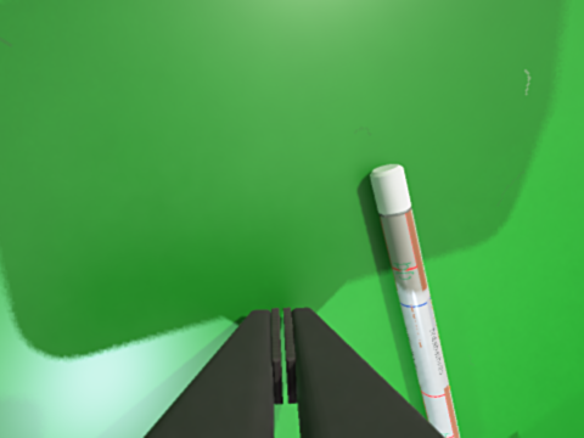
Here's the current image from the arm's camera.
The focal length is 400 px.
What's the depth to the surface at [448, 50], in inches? Roughly 4.5 inches from the viewpoint.
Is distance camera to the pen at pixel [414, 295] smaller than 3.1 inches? no
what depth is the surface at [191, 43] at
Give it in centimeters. Around 9.4 centimeters.
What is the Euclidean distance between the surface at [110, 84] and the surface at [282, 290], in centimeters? Best guess: 6.9 centimeters.
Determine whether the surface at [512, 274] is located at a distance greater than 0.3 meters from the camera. no
